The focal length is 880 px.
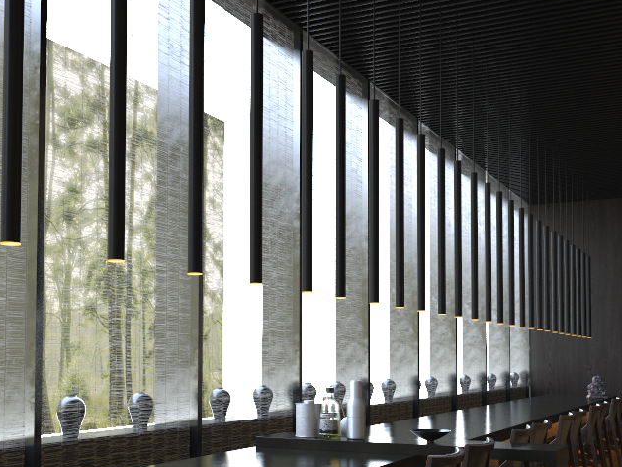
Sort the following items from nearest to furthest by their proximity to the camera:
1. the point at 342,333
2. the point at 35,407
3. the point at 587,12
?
1. the point at 35,407
2. the point at 587,12
3. the point at 342,333

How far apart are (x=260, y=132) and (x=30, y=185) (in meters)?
1.26

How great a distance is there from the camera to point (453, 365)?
36.1 ft

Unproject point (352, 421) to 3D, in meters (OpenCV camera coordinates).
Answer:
(0.25, 1.11, 5.08)

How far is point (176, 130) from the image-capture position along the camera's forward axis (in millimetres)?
5948

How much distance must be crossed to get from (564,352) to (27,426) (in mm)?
12051

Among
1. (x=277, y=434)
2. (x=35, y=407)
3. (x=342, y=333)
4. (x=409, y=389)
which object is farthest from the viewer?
(x=409, y=389)

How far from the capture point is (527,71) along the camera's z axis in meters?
8.47

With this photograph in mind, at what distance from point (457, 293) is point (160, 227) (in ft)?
8.26

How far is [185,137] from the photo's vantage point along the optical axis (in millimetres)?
5814

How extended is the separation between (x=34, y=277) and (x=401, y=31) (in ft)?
13.9

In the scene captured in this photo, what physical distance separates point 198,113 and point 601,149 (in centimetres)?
893

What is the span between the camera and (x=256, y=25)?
4184 millimetres

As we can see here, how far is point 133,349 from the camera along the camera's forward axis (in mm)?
26053

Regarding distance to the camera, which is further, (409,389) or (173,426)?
(409,389)

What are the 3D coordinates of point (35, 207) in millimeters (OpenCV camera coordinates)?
(-1393, -131, 4425)

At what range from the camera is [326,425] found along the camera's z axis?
16.7 feet

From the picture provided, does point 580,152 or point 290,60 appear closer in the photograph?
point 290,60

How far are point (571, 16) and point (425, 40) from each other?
1.17 metres

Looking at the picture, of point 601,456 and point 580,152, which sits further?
point 580,152

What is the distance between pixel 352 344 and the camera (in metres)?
8.16

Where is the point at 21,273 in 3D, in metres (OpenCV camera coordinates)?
(-1.47, 0.20, 4.41)

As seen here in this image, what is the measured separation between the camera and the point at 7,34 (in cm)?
272
